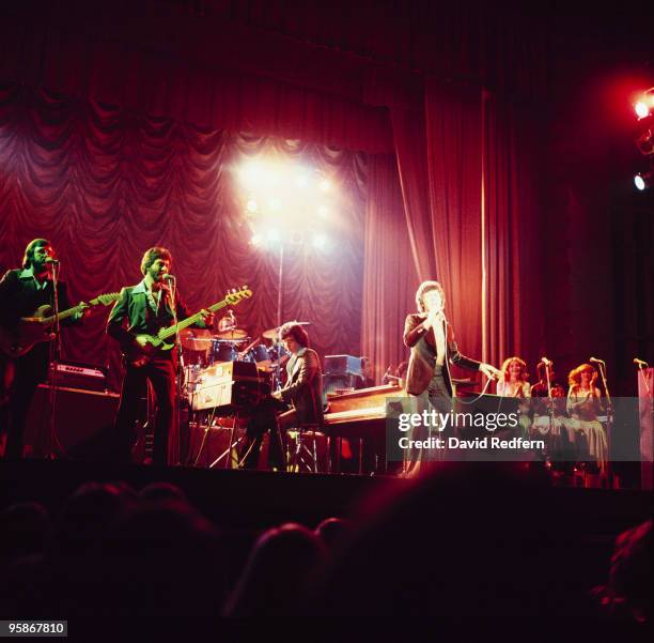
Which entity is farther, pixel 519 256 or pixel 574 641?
pixel 519 256

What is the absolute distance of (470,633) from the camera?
1.27 m

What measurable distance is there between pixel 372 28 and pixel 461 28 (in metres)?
1.41

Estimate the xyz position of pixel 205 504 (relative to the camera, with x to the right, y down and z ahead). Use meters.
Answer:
(-0.63, 0.94, 3.64)

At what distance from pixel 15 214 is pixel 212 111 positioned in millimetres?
3445

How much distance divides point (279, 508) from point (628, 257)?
400 inches

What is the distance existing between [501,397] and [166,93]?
709cm

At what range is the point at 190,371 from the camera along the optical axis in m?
8.57

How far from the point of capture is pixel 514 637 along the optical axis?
1.35 meters

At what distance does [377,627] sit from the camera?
3.98 feet

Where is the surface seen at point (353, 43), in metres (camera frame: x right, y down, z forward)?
(0.34, -3.62, 9.21)

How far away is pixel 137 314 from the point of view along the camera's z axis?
18.2 ft

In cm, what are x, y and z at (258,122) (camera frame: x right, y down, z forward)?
(-111, -320, 1138)

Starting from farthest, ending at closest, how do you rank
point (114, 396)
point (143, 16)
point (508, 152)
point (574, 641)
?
1. point (508, 152)
2. point (143, 16)
3. point (114, 396)
4. point (574, 641)

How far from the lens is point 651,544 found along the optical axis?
1584mm

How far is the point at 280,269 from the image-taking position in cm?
1285

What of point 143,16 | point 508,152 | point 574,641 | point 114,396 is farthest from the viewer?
point 508,152

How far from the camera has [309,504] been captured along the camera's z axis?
3930 millimetres

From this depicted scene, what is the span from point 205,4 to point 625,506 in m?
7.04

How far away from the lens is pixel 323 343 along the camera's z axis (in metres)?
13.1

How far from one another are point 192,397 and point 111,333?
2492mm

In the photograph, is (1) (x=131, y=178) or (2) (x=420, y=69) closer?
(2) (x=420, y=69)
